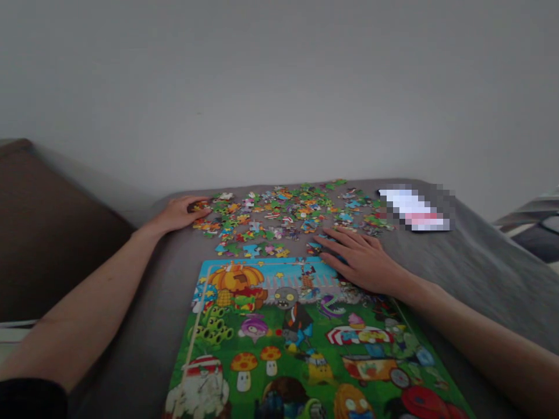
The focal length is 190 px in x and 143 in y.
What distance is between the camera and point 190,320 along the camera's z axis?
238 mm

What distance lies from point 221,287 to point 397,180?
1.679 ft

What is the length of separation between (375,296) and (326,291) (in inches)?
2.69

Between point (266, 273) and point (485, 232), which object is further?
point (485, 232)

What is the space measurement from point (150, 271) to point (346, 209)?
40.6cm

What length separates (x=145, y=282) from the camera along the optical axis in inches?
10.72

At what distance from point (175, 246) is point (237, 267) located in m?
0.131

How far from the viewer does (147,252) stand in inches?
11.33

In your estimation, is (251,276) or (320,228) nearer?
(251,276)

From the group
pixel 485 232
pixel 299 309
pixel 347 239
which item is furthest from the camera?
pixel 485 232

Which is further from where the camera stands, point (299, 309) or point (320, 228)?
point (320, 228)

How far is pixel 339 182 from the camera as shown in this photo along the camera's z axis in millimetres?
488

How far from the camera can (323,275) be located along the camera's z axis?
301 mm

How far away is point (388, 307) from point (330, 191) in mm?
312

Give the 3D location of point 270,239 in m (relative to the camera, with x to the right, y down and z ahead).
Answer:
(-0.017, 0.075, 0.353)

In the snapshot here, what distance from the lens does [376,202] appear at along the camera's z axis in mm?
439

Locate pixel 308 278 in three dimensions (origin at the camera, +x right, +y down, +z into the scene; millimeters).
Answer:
(45, 145, 295)

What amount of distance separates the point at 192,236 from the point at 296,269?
0.692 feet

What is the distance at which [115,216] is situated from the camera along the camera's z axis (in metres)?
0.506

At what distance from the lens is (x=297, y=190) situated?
0.471 metres

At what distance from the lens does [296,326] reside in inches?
9.52

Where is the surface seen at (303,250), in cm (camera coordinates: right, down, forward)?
(4.2, 9.7, 33.8)

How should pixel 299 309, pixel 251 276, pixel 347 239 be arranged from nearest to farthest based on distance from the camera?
pixel 299 309
pixel 251 276
pixel 347 239
